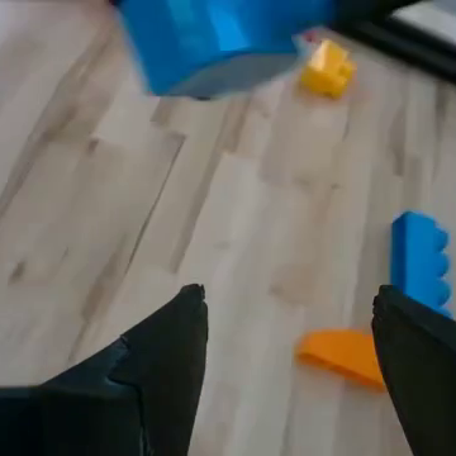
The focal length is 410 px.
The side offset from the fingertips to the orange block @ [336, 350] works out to 6 centimetres right.
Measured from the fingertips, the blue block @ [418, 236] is 37 centimetres away.
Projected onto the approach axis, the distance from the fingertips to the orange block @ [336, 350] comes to 21 centimetres.
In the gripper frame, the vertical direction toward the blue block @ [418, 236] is down.
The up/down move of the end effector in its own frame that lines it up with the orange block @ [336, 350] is 17 centimetres down.
